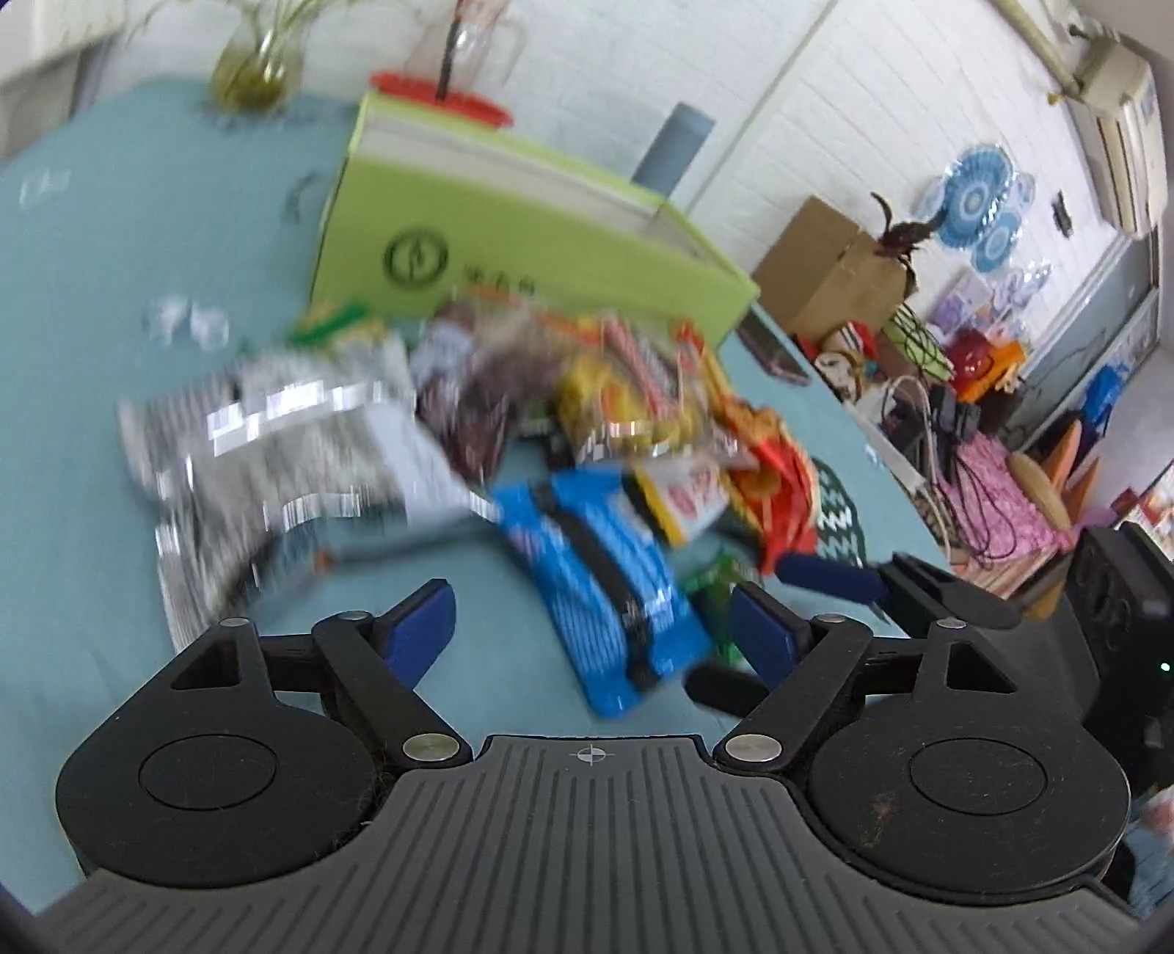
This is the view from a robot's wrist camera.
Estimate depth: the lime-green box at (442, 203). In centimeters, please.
That's 24.5 centimeters.
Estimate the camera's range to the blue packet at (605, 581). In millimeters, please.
Looks like 205 millimeters.
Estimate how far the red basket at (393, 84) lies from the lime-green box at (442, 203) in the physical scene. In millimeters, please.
Around 436 millimeters.
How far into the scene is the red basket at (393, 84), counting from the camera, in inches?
Depth: 19.7 inches.
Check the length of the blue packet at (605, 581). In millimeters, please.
I'd put the blue packet at (605, 581) at 97 millimeters.
